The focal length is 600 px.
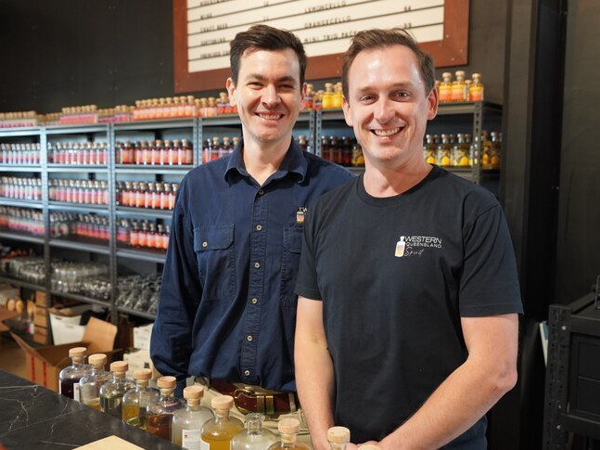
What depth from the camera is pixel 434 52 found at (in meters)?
3.60

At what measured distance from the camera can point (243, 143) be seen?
1.96 metres

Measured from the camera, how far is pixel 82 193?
5324mm

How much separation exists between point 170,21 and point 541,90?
3.42 meters

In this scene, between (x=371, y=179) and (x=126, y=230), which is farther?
(x=126, y=230)

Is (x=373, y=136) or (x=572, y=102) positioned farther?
(x=572, y=102)

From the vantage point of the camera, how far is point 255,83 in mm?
1787

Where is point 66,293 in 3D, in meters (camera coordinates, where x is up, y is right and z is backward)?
(-0.61, -2.08, -5.43)

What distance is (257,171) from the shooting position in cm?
191

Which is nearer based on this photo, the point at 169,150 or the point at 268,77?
the point at 268,77

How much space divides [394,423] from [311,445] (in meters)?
0.35

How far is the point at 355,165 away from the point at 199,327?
184cm

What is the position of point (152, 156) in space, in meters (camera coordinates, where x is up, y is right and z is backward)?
(0.53, -1.13, -4.64)

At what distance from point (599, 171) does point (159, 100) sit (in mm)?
3317

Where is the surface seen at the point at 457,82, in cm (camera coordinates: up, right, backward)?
(76, 84, -312)

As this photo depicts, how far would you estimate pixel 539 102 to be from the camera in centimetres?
291

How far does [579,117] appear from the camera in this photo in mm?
3113

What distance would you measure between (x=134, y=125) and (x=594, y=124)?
336 centimetres

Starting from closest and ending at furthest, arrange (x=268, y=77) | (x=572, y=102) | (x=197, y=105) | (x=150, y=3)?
(x=268, y=77)
(x=572, y=102)
(x=197, y=105)
(x=150, y=3)

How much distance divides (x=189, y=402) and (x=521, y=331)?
7.25 feet

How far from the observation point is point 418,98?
141 centimetres

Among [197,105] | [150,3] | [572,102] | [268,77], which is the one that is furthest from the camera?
[150,3]

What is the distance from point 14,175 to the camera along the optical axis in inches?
272
